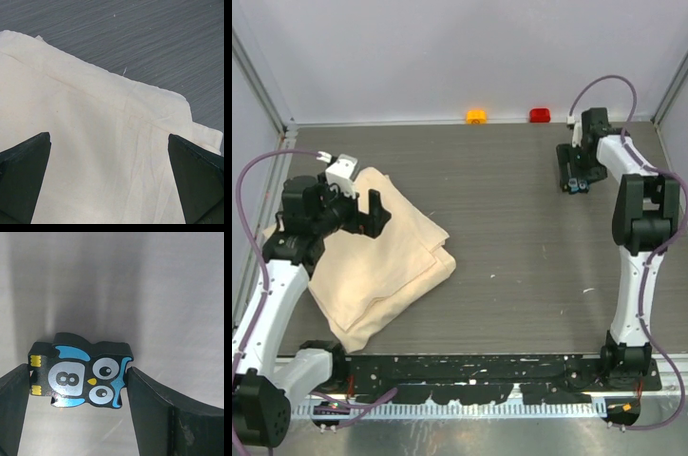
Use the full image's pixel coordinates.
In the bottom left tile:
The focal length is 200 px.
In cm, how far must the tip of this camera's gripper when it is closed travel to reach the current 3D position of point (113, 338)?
3.5

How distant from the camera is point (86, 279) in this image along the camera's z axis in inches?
5.02

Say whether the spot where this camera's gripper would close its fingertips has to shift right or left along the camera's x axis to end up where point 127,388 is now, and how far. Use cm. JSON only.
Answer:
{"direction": "right", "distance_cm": 3.6}

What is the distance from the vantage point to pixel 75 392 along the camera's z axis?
13.5cm

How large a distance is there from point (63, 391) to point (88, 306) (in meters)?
0.060

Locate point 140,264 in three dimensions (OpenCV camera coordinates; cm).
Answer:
(1.7, -4.9, 12.9)

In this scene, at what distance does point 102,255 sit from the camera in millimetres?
123

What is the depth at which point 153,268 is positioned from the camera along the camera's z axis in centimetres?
13.1

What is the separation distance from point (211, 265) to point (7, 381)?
14.1 centimetres

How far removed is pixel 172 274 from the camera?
0.135m

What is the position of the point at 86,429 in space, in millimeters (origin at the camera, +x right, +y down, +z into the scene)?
(-24, 78, 182)

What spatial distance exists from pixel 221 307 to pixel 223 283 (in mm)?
16

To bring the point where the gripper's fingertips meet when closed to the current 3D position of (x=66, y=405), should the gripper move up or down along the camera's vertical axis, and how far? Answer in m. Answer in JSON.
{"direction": "down", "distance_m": 0.024}

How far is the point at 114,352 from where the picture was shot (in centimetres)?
13.3

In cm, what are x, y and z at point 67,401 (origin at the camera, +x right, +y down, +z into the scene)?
(-3.1, 4.0, 13.8)

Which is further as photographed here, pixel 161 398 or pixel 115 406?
pixel 115 406

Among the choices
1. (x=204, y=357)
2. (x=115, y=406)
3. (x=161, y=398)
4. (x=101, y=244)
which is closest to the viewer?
(x=161, y=398)

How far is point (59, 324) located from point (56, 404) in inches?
2.22

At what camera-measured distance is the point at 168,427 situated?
0.264 feet

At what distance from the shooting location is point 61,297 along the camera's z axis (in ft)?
0.425

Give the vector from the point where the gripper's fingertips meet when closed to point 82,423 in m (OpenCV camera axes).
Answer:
(-0.002, 0.052, 0.032)

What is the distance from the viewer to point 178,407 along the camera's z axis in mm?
76

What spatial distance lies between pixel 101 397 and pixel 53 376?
0.037 meters

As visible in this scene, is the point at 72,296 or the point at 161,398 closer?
the point at 161,398

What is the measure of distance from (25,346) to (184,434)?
0.115 metres

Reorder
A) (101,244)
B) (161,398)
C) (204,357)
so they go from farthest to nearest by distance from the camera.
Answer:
(204,357)
(101,244)
(161,398)

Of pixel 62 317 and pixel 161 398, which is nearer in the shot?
pixel 161 398
